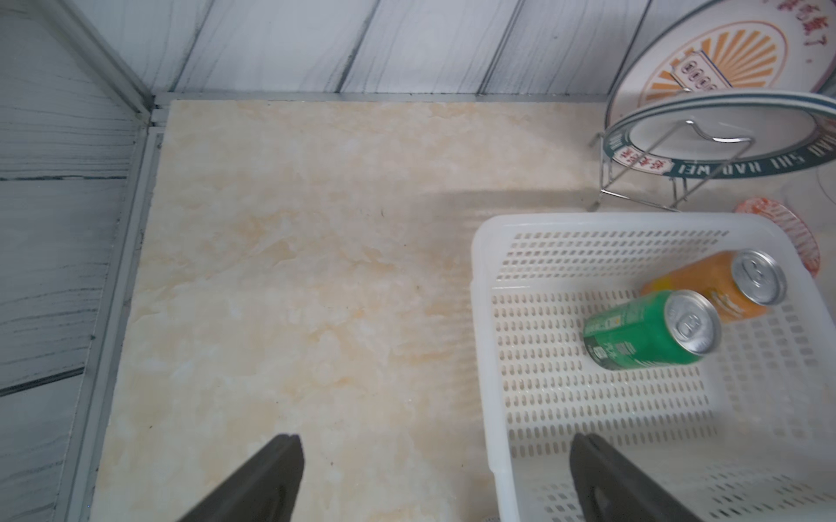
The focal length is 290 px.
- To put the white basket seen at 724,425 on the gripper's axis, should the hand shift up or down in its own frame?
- down
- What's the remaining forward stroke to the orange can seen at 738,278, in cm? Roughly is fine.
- 17 centimetres
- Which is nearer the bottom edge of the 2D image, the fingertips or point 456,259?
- the fingertips
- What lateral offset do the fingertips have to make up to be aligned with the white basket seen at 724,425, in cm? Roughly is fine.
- right: 35 centimetres
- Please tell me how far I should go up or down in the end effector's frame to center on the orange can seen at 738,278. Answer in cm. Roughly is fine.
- down: 4 centimetres
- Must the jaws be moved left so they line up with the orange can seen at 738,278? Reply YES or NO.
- NO
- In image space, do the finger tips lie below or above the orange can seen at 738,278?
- below
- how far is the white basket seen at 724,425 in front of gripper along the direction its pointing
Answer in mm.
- 166 millimetres
